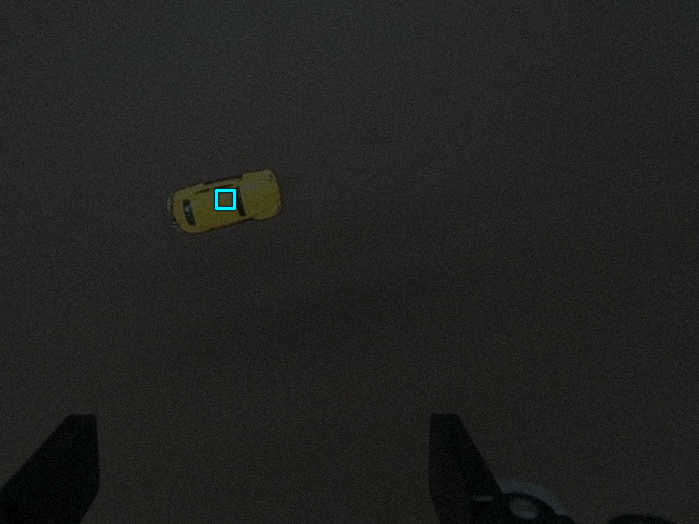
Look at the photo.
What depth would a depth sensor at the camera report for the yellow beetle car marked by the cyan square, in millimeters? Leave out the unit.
535
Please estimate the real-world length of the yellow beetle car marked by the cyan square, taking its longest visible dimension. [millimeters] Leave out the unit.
110
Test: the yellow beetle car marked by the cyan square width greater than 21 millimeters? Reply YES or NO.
YES
